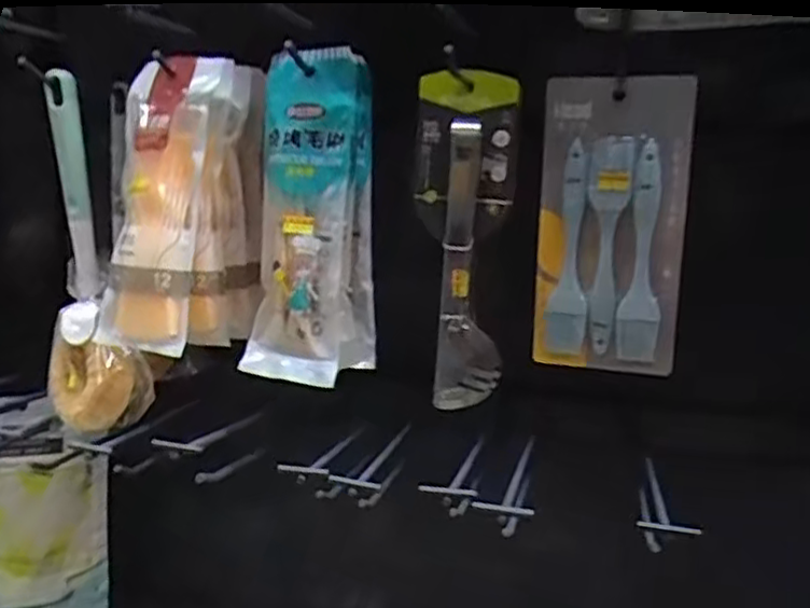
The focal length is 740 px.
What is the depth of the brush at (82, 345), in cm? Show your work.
Edge pixels: (45, 74), (137, 421)
Real size across the line of sight ≈ 29.7 cm
Size in the image = √((137 - 45)² + (421 - 74)²) = 359 px
Distance from the camera = focal length × real size / size in the image = 740 × 29.7 / 359 = 61.2 cm
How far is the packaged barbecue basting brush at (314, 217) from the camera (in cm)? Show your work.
Edge pixels: (338, 47), (303, 385)
Real size across the line of sight ≈ 25.9 cm
Size in the image = √((338 - 303)² + (385 - 47)²) = 340 px
Distance from the camera = focal length × real size / size in the image = 740 × 25.9 / 340 = 56.4 cm
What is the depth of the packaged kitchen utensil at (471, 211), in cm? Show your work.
Edge pixels: (471, 68), (449, 411)
Real size across the line of sight ≈ 27.2 cm
Size in the image = √((471 - 449)² + (411 - 68)²) = 344 px
Distance from the camera = focal length × real size / size in the image = 740 × 27.2 / 344 = 58.5 cm
